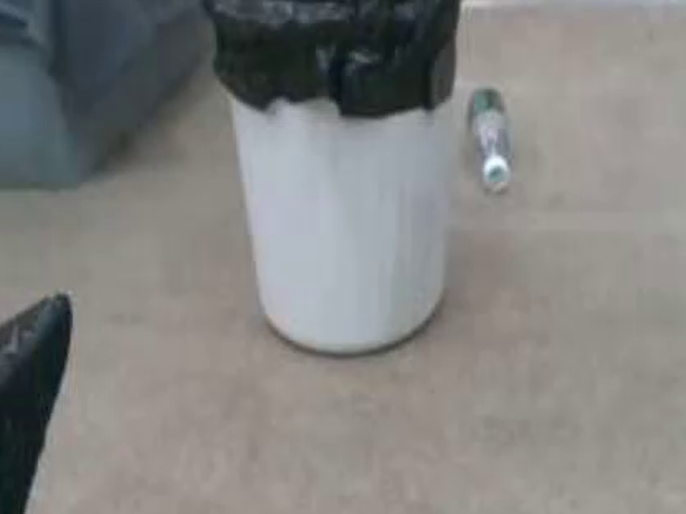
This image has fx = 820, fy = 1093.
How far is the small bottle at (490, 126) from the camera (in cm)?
105.9
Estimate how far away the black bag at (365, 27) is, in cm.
71.5
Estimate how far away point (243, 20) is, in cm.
68.8
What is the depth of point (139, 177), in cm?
116.1
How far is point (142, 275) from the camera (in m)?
0.951
